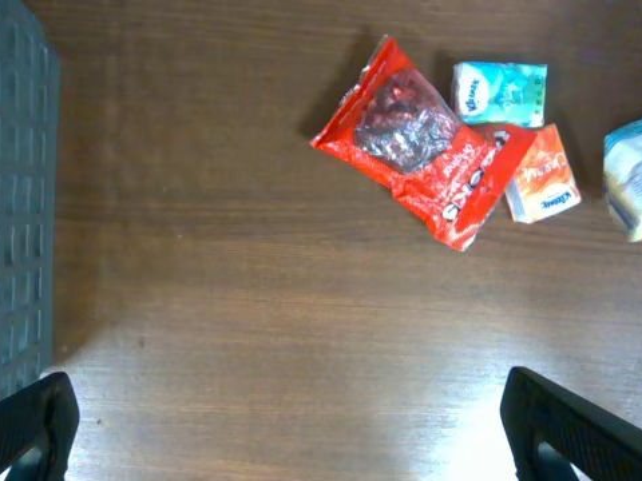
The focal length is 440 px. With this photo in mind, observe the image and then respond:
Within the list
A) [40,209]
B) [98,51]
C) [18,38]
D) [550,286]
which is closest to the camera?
[18,38]

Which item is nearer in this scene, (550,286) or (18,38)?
(18,38)

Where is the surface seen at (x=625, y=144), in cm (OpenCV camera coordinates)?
(25.3, -8.0, 37.6)

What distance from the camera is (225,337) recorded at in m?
0.407

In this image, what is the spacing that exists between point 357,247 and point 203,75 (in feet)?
0.697

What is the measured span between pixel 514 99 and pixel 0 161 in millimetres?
406

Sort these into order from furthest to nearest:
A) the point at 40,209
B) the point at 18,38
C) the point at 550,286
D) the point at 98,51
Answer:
the point at 550,286
the point at 98,51
the point at 40,209
the point at 18,38

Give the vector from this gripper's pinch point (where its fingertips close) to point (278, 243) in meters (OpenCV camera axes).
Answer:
(-0.033, -0.031, 0.310)

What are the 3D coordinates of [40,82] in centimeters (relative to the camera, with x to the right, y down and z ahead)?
(-23.0, -13.0, 34.0)

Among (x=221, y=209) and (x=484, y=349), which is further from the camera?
(x=484, y=349)

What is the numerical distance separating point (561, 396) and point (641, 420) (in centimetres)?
47.4

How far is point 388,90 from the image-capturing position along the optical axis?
14.78 inches

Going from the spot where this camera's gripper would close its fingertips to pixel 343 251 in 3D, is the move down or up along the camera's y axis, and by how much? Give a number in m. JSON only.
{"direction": "up", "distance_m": 0.023}

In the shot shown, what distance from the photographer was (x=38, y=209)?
1.156 feet

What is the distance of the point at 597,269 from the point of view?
1.404 ft

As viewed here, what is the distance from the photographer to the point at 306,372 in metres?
0.415

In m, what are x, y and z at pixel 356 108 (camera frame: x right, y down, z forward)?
(0.030, -0.115, 0.382)

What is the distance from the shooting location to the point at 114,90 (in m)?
0.385

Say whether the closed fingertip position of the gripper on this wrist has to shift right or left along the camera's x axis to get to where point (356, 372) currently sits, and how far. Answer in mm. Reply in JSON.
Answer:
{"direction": "right", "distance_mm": 40}

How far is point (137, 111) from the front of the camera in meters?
0.388

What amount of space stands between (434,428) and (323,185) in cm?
25.9

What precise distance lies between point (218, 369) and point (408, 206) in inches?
9.22

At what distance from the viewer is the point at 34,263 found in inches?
13.83

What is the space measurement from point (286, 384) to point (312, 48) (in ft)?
1.031

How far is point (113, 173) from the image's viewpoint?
390mm

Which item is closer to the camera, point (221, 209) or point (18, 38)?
point (18, 38)

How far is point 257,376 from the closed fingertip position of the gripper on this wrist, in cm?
33.6
